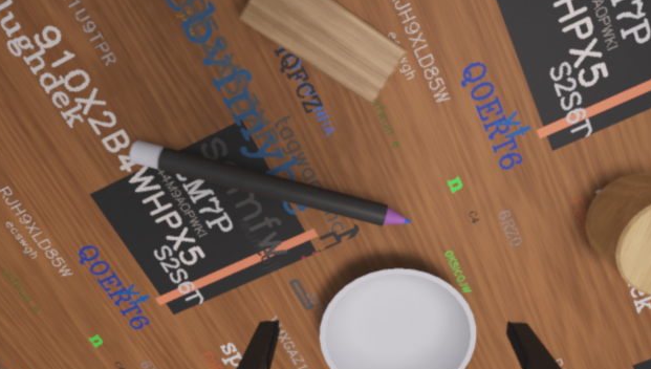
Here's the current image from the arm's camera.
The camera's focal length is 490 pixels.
deeper of the block seen at x=322, y=31 and the marker seen at x=263, y=183 = marker
3D distance between the marker seen at x=263, y=183 and the spot at pixel x=548, y=204 (millimetres) = 153
distance between the block seen at x=322, y=31 and the bowl seen at x=397, y=334 (millimetres) = 179
